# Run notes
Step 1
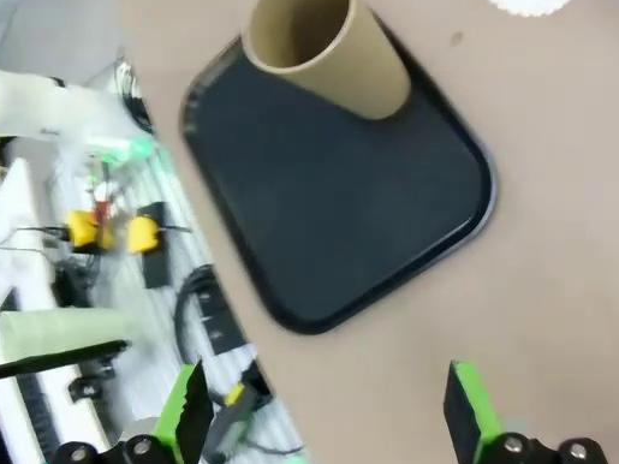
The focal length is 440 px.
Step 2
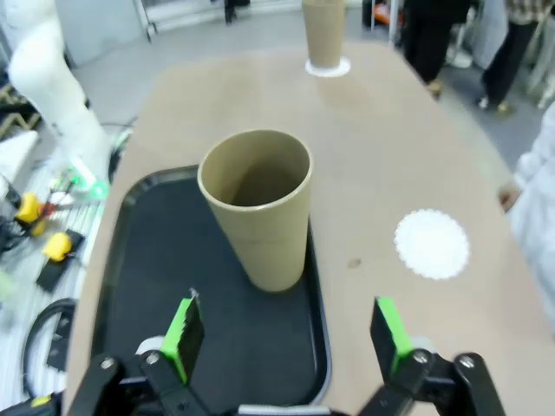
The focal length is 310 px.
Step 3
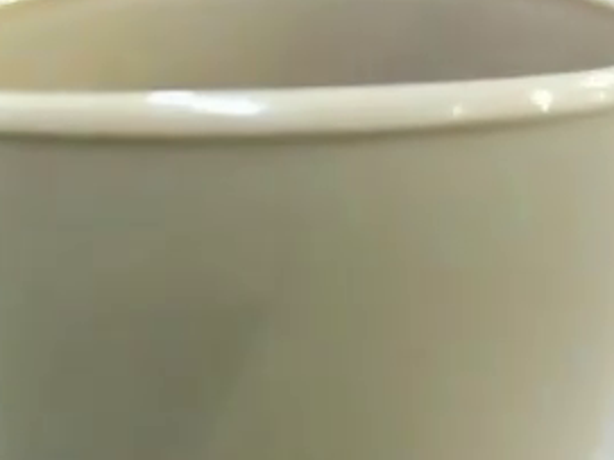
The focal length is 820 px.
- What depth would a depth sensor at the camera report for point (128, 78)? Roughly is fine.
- around 11 cm
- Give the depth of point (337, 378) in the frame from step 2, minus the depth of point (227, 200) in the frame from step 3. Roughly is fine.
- 22 cm
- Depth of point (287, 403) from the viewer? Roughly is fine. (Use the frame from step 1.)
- around 44 cm
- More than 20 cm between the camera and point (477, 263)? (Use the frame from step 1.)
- yes
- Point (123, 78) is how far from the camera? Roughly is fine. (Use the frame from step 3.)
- around 11 cm
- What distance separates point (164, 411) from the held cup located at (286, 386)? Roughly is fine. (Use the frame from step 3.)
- around 1 cm
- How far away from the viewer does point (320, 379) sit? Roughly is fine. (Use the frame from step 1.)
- around 42 cm
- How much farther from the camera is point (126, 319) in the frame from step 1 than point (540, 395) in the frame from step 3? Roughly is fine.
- 72 cm
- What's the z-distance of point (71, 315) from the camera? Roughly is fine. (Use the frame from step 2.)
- around 47 cm
